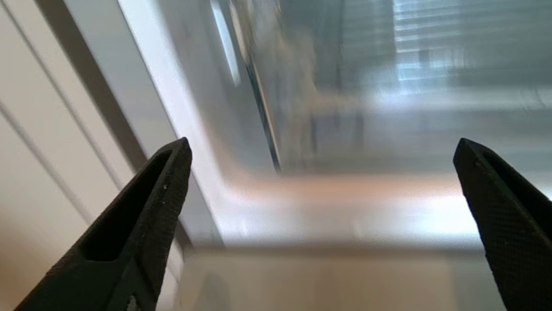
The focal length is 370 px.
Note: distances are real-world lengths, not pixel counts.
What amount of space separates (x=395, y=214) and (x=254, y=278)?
110mm

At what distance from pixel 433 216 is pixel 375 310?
7.3 cm

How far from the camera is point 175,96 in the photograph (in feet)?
0.729

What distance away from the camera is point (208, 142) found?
0.248m

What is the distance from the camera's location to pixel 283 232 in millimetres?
276

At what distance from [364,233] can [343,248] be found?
21 millimetres

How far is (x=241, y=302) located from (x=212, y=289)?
0.025m

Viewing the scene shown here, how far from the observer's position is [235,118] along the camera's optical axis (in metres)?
0.255

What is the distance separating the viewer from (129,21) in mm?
194

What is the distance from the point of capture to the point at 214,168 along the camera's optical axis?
259 mm

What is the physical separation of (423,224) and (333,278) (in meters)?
0.072

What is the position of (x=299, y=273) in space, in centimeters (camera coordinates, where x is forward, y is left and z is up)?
(26.4, -1.7, -8.4)

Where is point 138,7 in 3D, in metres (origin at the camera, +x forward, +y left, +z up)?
(0.189, 0.068, 0.074)

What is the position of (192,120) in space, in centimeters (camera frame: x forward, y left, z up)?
(23.4, 5.1, 2.2)

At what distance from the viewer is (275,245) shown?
0.284 meters

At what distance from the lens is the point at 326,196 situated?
0.253 meters

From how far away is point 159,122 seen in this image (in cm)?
23.4

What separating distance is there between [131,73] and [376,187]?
167 mm
